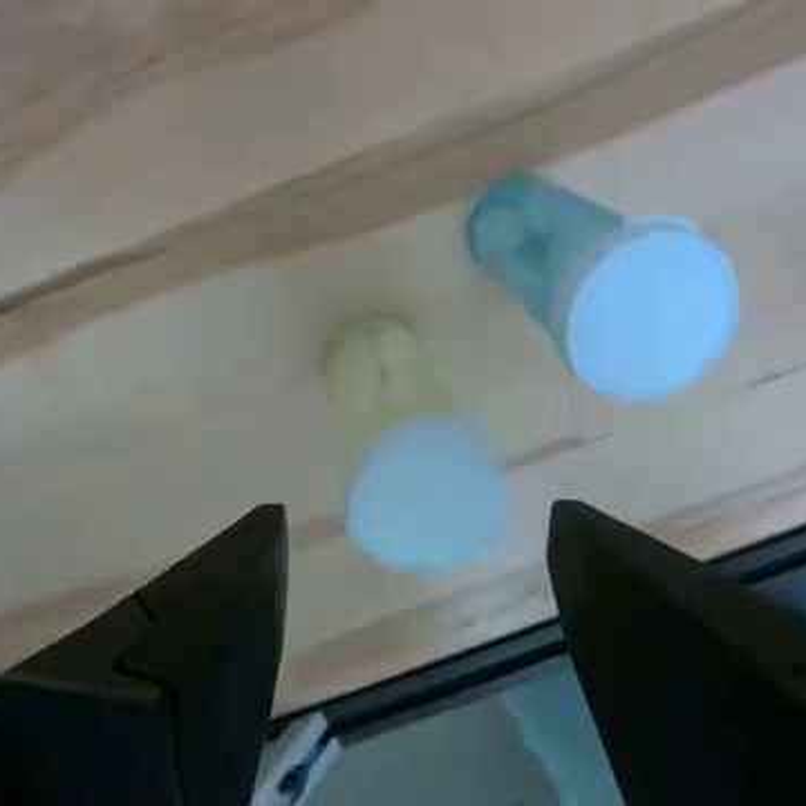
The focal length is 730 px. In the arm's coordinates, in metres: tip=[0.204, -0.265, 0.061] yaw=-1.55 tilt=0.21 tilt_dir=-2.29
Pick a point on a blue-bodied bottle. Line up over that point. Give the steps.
Blue-bodied bottle: pixel (603, 274)
Spot straight below the gripper: (412, 518)
Offset right in the picture: about 0.026 m
Offset up in the picture: about 0.037 m
Picture right, in the arm's axes = (cos(yaw), sin(yaw)) = (cos(-1.55), sin(-1.55)) = (0.021, -1.000)
Picture up, in the arm's axes = (-sin(yaw), cos(yaw)) = (1.000, 0.021)
Move = offset right * picture right + offset up * picture up = 0.026 * (0.021, -1.000) + 0.037 * (1.000, 0.021) = (0.038, -0.025) m
Goal = tip + move = (0.204, -0.265) + (0.038, -0.025) = (0.242, -0.290) m
Length of the move = sqrt(0.038^2 + (-0.025)^2) = 0.045 m
Lined up to begin with (within 0.02 m)? 0.045 >= 0.02, so no
